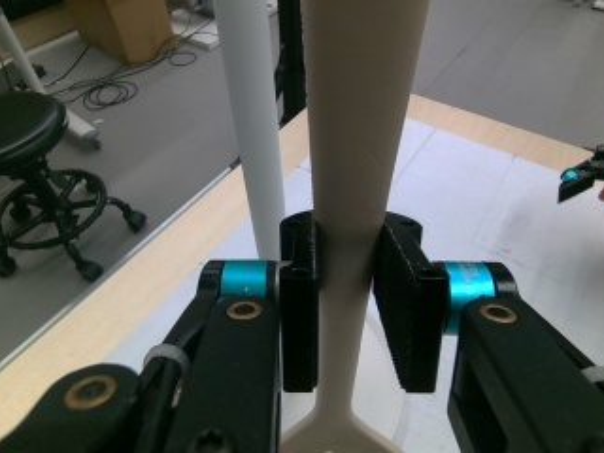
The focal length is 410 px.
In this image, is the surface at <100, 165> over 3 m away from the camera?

no

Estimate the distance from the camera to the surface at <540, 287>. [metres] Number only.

0.45

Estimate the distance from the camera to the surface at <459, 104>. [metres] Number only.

1.80

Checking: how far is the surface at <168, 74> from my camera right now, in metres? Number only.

2.02

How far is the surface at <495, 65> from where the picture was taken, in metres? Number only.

2.02

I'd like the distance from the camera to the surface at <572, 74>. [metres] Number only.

1.95

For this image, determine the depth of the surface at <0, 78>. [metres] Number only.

2.05

